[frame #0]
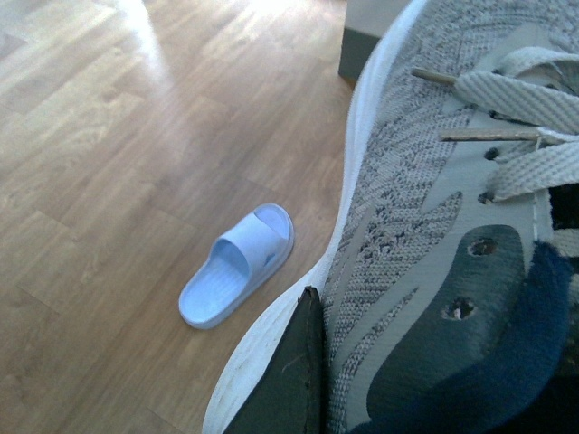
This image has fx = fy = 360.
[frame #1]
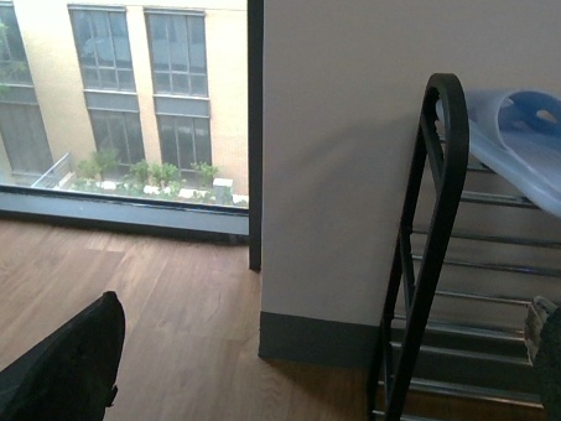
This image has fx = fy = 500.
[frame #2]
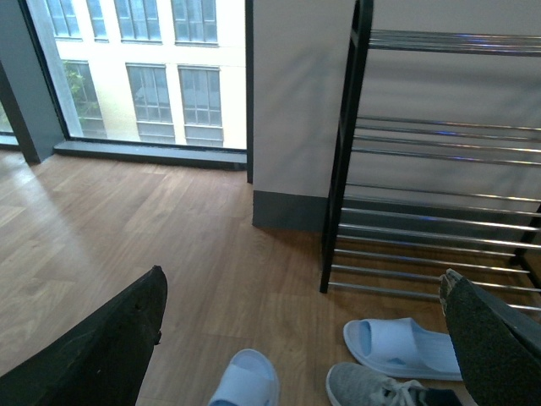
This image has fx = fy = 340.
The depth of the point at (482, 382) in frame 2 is 81 mm.
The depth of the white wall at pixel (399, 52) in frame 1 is 501 mm.
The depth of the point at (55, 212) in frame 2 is 1009 mm.
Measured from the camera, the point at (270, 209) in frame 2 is 916 mm away.
